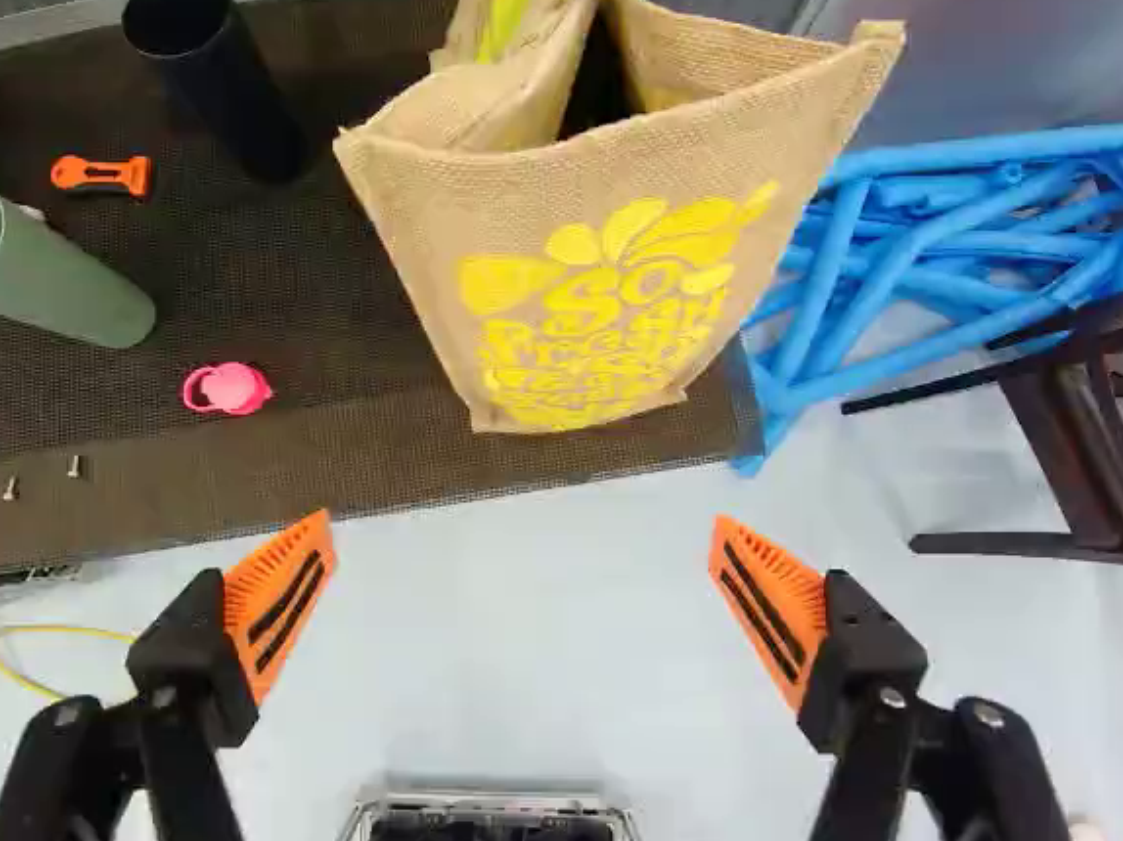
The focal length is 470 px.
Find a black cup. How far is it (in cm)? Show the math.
Pixel: (212, 71)
Edge pixels: (188, 106), (257, 48)
Apparent size = √((257 - 188)² + (106 - 48)²) = 90 px
Real size ≈ 7.6 cm
Depth = focal length × real size / apparent size = 470 × 7.6 / 90 = 39.7 cm
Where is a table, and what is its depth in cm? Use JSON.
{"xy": [134, 466], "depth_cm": 46.0}
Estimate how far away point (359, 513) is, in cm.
45.7
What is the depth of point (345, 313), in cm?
48.8
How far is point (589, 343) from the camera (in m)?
0.29
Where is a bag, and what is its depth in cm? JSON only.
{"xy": [595, 284], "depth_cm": 23.3}
